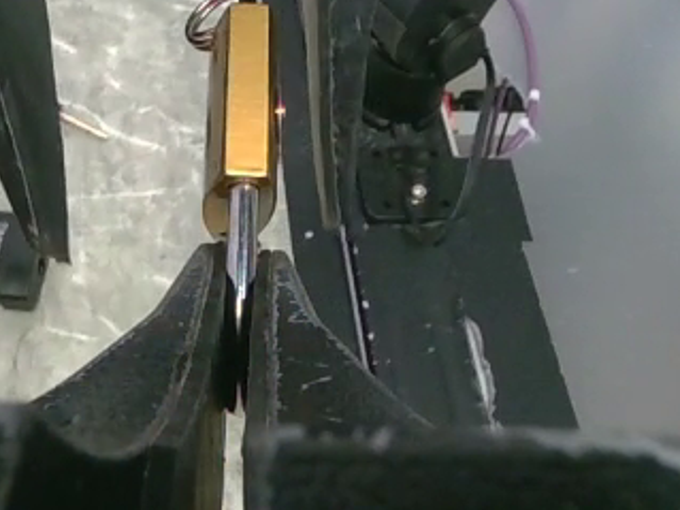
So which is further, the spot at pixel (x=92, y=464) or the spot at pixel (x=182, y=150)? the spot at pixel (x=182, y=150)
What's the z-distance of the spot at pixel (x=327, y=323) from the camera? Say it as you would aloud. twenty inches
Identify the one closer to the camera: the spot at pixel (x=256, y=255) or the spot at pixel (x=282, y=397). the spot at pixel (x=282, y=397)
How do the spot at pixel (x=629, y=77) and the spot at pixel (x=37, y=18) compare, which is closer to the camera? the spot at pixel (x=37, y=18)
Calculate the distance from the spot at pixel (x=182, y=150) to the spot at pixel (x=327, y=323). Say it as you would aloud. six inches
Work out how far the spot at pixel (x=629, y=77) is from the spot at pixel (x=256, y=255). Say it as you would aloud. twenty-three inches
